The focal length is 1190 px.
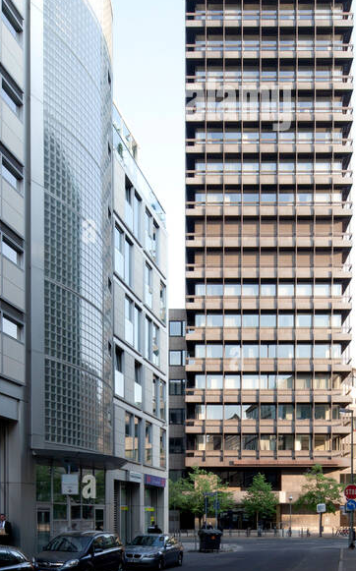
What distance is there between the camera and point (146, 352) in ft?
240

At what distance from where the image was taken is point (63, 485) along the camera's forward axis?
1620 inches

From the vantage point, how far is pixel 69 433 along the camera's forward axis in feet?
157

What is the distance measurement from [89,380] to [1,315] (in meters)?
10.8

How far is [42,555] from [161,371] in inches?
1878

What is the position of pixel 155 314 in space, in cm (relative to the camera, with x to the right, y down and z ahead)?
(-141, 184, 7738)

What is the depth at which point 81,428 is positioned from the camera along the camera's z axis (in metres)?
49.7

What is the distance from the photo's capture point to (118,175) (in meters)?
61.9

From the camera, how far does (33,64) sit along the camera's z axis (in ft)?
144

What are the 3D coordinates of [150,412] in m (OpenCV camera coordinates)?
(-1.64, 7.77, 75.05)

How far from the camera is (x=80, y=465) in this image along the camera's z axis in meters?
53.1

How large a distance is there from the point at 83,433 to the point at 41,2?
1774 centimetres

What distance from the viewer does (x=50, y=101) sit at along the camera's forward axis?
150 feet

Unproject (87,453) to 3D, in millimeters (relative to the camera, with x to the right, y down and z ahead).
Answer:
(-3707, 6828, 50072)

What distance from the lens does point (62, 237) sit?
47221 mm
